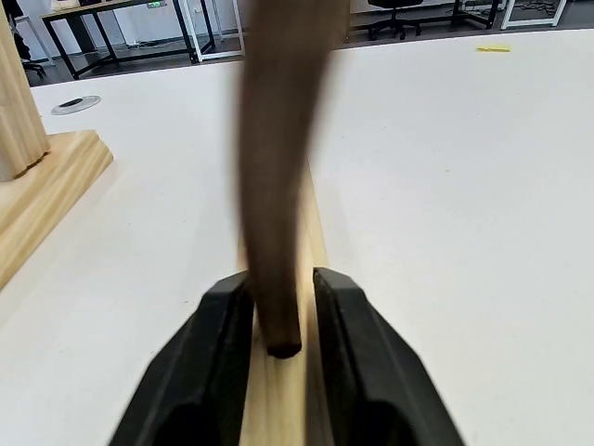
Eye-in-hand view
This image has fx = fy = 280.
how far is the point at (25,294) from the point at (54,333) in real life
3.8 centimeters
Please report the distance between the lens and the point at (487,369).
9.4 centimeters
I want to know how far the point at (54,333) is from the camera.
12.4 centimeters
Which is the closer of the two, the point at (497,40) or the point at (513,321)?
the point at (513,321)
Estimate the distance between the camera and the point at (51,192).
17.6 centimeters
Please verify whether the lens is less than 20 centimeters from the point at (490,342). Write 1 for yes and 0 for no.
1
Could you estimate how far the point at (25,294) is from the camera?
14.2 centimeters
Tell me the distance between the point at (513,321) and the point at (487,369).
2.4 centimeters
